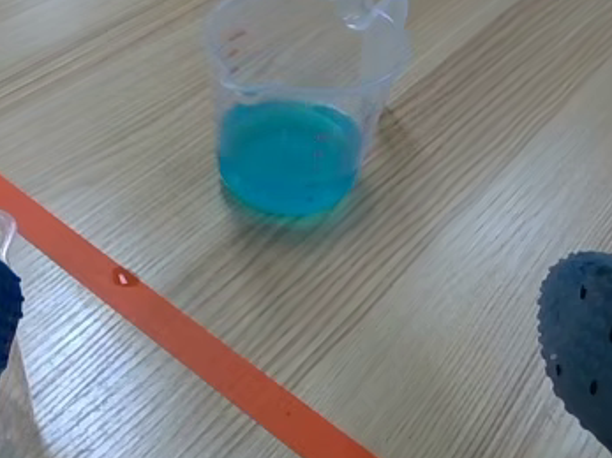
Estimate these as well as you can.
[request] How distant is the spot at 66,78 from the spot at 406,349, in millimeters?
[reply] 268 millimeters
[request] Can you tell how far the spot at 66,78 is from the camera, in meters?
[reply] 0.423 meters
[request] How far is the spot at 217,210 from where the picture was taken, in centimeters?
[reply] 35.7 centimeters
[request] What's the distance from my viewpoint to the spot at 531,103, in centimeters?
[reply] 45.6 centimeters
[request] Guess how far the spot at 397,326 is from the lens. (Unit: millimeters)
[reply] 320 millimeters
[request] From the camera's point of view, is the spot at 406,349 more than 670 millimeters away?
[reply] nope
